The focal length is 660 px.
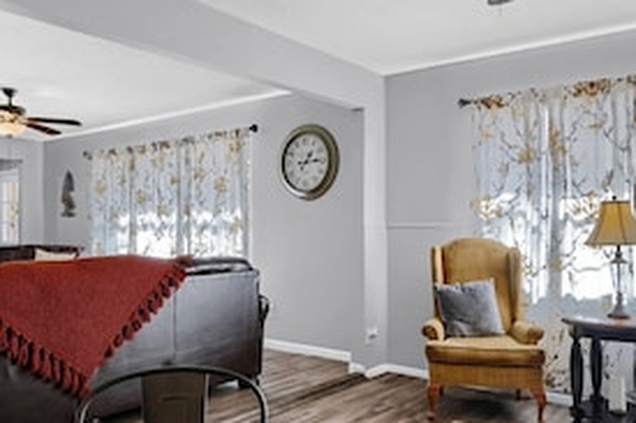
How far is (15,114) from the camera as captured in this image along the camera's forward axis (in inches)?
213

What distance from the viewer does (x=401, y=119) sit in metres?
5.13

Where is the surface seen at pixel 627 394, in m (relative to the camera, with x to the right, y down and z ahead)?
(1.85, 1.10, 3.99)

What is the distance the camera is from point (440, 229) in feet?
16.0

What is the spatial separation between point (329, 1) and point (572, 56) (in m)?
1.77

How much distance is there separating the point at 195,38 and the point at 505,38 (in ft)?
6.76

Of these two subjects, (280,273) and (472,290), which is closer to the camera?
(472,290)

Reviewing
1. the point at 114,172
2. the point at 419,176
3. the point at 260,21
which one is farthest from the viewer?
the point at 114,172

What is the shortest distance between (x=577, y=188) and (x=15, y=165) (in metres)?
6.61

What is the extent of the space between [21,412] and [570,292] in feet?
10.8

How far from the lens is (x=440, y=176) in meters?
4.90

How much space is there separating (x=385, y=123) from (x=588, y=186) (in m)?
1.66

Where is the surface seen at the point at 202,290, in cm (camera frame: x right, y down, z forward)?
(-76, 51, 421)

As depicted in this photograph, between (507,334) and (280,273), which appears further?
(280,273)

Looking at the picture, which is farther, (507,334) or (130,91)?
(130,91)

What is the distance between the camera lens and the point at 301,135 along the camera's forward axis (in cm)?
566

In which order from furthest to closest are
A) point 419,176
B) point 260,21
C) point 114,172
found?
point 114,172 → point 419,176 → point 260,21

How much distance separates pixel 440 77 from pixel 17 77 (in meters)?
3.32

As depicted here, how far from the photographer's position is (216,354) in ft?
14.1

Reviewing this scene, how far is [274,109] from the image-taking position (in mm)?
5928

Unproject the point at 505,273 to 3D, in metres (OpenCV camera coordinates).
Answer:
(1.22, 0.41, 4.35)

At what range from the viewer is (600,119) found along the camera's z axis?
4149 millimetres

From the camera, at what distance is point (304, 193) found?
5.62 meters
